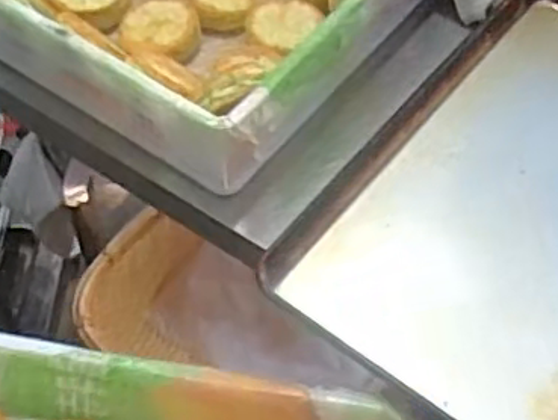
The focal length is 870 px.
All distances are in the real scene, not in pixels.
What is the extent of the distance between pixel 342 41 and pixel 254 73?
0.416 feet

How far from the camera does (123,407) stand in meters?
0.82

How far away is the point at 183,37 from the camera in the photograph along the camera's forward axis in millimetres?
1035

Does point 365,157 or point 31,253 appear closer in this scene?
point 365,157

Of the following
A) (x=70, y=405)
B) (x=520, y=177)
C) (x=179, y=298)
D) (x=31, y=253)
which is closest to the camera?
(x=70, y=405)

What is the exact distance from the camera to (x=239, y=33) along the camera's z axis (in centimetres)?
106.7

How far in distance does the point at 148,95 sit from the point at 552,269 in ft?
1.48

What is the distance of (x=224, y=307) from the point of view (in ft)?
4.81

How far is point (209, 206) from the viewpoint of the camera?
3.119 ft

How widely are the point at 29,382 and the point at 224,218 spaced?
26.1 centimetres

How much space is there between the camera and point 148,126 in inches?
36.75

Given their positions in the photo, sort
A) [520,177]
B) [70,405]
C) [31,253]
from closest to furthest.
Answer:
[70,405], [520,177], [31,253]

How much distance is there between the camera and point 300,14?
40.71 inches

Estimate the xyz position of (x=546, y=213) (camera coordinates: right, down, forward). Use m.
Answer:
(0.279, 0.004, 0.911)

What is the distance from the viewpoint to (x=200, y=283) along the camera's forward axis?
4.818ft

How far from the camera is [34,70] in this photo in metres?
0.99

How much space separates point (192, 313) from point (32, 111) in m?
0.54

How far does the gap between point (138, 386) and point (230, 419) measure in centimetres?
9.0

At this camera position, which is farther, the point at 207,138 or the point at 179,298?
the point at 179,298

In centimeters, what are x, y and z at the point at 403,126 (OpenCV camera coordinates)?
(13.8, -9.4, 96.8)

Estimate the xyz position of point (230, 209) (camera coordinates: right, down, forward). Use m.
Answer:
(-0.053, -0.001, 0.953)

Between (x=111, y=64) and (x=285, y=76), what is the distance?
18.1 centimetres

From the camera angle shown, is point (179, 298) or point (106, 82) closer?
point (106, 82)
